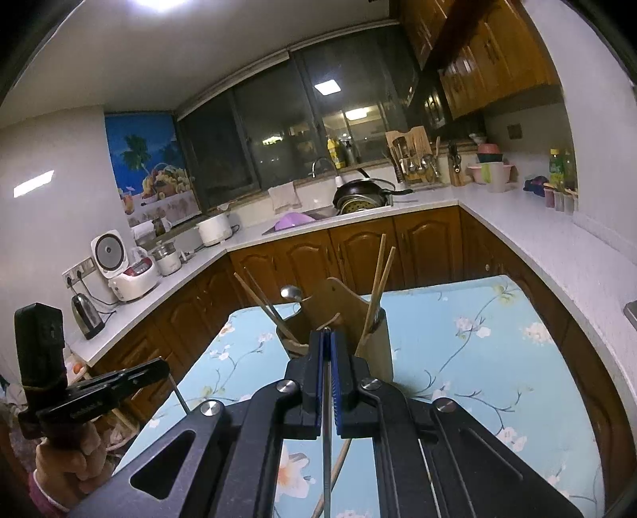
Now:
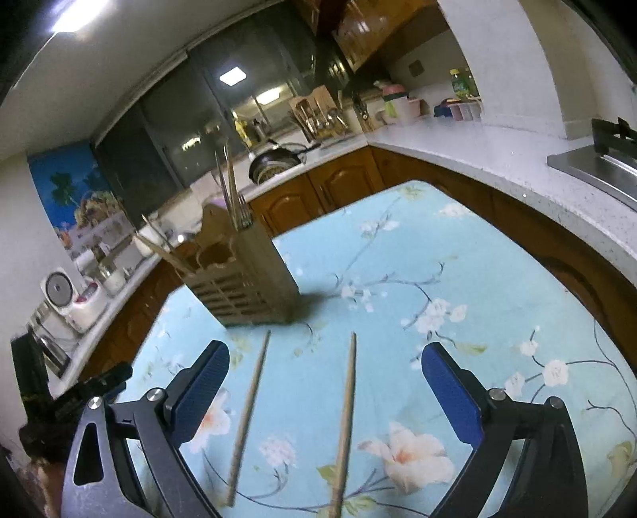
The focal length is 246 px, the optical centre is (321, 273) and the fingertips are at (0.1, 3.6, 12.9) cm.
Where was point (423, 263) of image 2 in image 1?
[505, 387]
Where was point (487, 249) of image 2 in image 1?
[555, 387]
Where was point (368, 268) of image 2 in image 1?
[459, 377]
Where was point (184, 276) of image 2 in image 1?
[285, 338]
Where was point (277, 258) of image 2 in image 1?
[389, 351]
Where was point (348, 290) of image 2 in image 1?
[438, 394]
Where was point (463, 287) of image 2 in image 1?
[528, 420]
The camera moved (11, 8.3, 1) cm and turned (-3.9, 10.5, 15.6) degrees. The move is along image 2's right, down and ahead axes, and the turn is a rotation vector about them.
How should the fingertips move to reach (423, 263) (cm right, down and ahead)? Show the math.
Same point in image 1: (505, 387)
Lens distortion: too large to triangulate
Depth by eye ≈ 27.9 cm
Right of the camera ≈ 12.4 cm
Down from the camera ≈ -1.2 cm
Offset = (right, down, depth) − fingertips = (12.4, -1.2, 27.9) − (0.1, 3.6, 12.9) = (12.3, -4.8, 15.0) cm
Between the fingers? no
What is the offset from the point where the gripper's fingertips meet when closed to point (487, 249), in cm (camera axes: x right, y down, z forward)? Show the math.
Same point in image 1: (555, 387)
Lens distortion: too large to triangulate
Depth by eye ≈ 24.2 cm
Right of the camera ≈ 19.8 cm
Down from the camera ≈ -2.8 cm
Offset = (right, down, depth) − fingertips = (19.8, -2.8, 24.2) − (0.1, 3.6, 12.9) = (19.7, -6.4, 11.3) cm
Between the fingers? no
